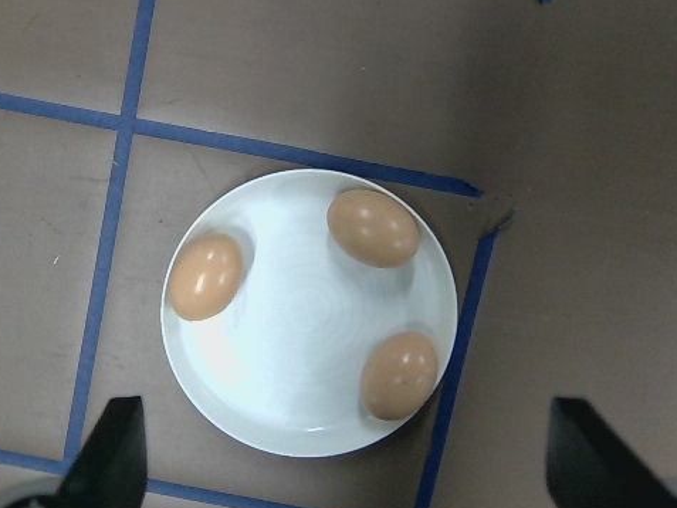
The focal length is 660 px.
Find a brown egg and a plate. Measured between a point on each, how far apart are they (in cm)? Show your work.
Brown egg: pixel (402, 369), depth ≈ 42.7 cm
Plate: pixel (268, 369), depth ≈ 45.9 cm
Offset across the image ≈ 8.8 cm
Depth offset = 45.9 − 42.7 = 3.2 cm
Straight-line distance = √(offset across the image² + depth offset²) = √(8.8² + 3.2²) = 9.4 cm
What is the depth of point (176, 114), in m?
0.444
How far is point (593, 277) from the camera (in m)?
0.453
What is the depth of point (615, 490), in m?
0.109
